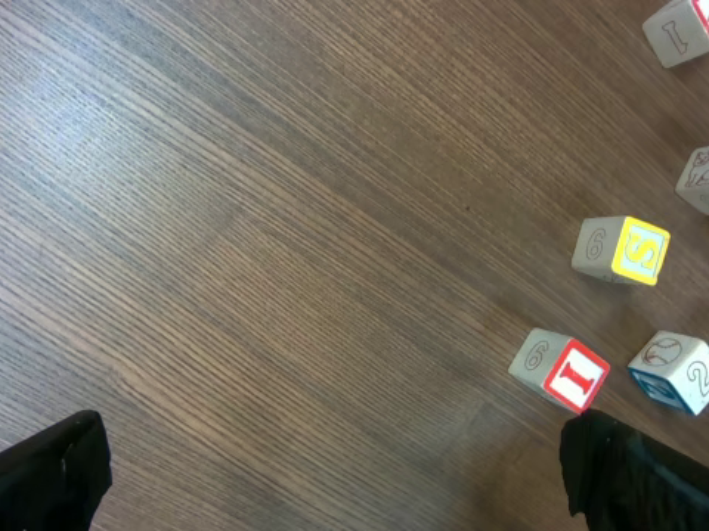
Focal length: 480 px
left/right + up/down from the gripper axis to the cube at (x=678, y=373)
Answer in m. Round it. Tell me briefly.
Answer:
Shift 0.18 m to the right and 0.09 m down.
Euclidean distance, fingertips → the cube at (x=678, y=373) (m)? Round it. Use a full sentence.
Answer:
The Euclidean distance from the gripper fingertips to the cube at (x=678, y=373) is 0.24 m.
